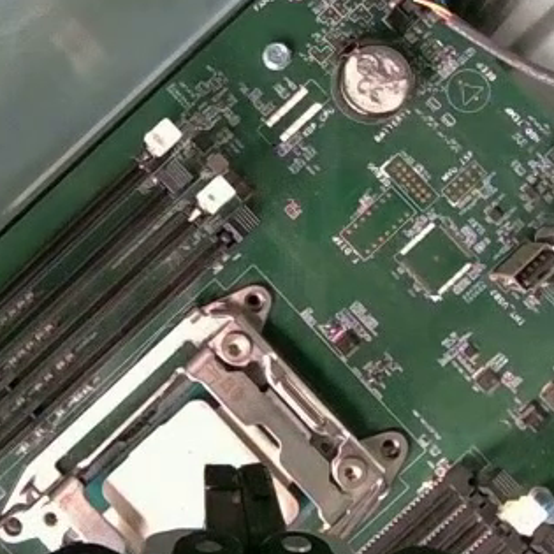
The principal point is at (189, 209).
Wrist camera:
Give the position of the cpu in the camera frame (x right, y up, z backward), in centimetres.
(-0.9, -7.7, -18.8)
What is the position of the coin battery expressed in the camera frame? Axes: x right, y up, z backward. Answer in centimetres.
(5.1, 3.6, -19.2)
